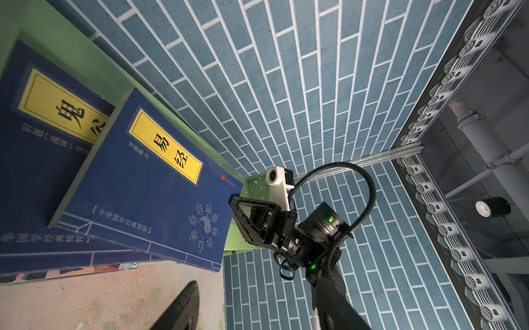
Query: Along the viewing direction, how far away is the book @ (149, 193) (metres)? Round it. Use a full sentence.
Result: From the viewpoint of this photo, the book @ (149, 193) is 0.17 m away.
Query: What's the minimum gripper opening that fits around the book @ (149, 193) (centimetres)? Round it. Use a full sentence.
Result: The breadth of the book @ (149, 193) is about 17 cm.
